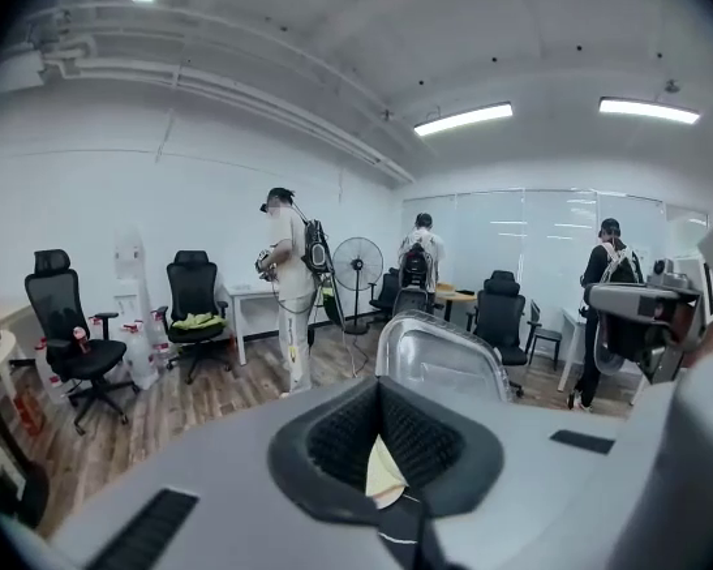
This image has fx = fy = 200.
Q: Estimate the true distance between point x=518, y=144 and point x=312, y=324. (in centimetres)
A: 427.6 cm.
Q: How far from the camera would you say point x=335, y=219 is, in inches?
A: 116.2 in.
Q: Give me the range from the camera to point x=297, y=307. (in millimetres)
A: 1336 mm.
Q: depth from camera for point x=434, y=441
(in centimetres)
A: 6.4 cm.
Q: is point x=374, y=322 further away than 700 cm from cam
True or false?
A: False.
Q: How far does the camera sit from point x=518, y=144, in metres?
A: 2.045 m.
